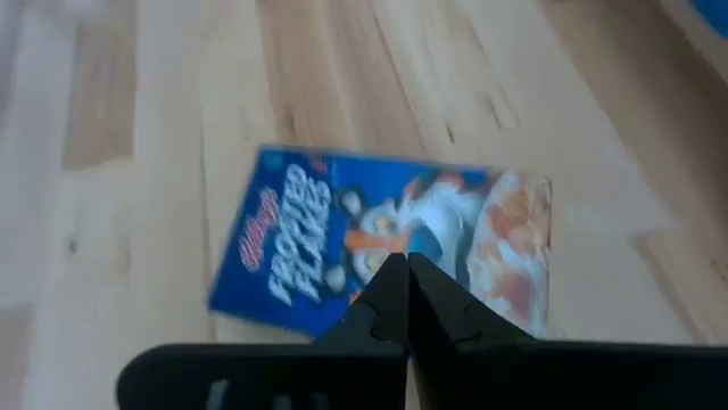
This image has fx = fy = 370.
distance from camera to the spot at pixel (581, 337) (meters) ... 0.158
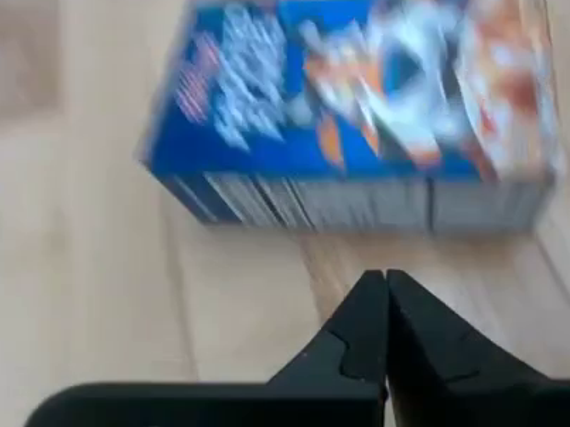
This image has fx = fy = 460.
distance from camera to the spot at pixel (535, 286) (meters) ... 0.142
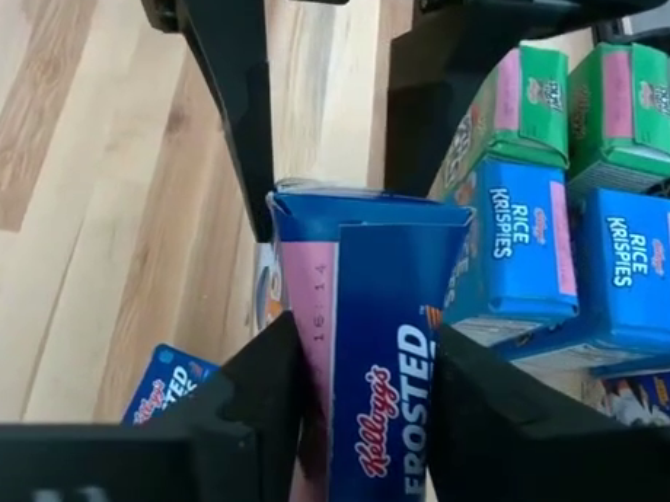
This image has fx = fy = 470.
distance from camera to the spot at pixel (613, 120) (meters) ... 0.244
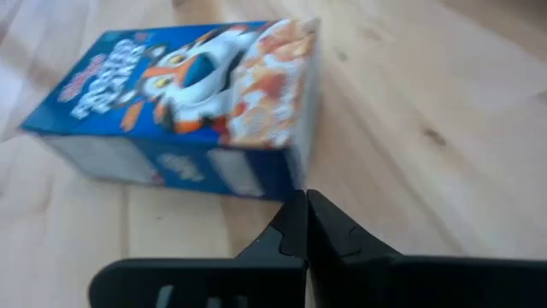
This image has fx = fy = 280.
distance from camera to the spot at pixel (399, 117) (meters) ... 0.140
